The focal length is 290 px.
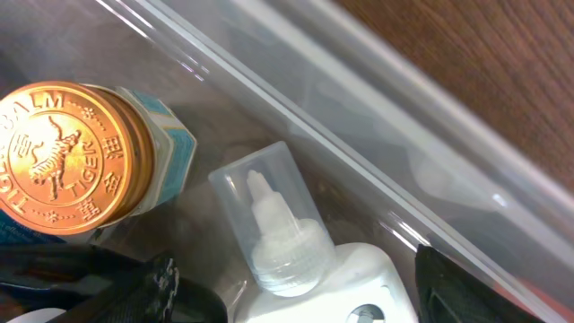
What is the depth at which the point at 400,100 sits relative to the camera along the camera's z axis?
0.125m

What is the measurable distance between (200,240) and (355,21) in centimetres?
11.7

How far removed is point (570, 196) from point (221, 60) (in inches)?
6.44

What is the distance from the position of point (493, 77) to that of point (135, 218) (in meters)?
0.168

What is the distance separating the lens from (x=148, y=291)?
8.2 cm

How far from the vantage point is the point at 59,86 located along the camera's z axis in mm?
77

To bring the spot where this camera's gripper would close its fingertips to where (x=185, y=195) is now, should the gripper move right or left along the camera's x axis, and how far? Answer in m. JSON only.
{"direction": "left", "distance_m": 0.044}

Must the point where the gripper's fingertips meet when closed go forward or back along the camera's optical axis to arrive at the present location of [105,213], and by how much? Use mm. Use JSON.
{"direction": "back", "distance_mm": 18}

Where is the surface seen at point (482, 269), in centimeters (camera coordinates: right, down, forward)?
(8.9, 4.9, 12.9)

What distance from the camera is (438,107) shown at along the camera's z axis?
0.125m

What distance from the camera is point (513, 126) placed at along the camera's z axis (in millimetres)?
125

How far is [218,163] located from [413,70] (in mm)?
93

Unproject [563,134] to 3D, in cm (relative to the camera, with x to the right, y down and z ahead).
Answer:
(12.1, -1.1, 12.5)

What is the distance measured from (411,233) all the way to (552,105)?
0.082 m

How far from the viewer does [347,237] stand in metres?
0.129

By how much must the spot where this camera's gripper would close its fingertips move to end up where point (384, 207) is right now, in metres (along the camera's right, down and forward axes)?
(0.044, -0.014, 0.033)

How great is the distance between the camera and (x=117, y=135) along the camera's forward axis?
0.076 meters

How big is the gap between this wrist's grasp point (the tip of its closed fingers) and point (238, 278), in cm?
4.6

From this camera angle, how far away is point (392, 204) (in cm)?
12.8

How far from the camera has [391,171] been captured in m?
0.127

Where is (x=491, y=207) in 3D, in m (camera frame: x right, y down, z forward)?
(0.091, 0.021, 0.127)

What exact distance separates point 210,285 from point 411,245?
0.092m
